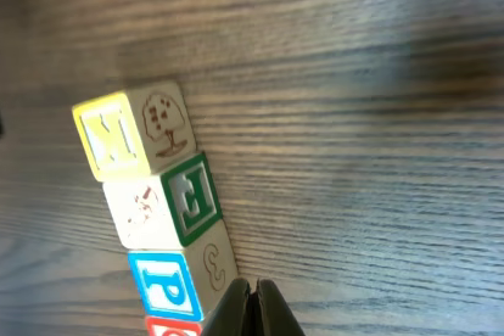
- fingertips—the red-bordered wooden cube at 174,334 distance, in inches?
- The gap is 3.3 inches.
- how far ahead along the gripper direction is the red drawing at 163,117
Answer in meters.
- Around 0.069 meters to go.
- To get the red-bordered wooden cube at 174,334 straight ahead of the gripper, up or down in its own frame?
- Move down.
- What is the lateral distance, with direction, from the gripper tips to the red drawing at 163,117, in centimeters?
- Best guess: 3.3 centimeters to the left.
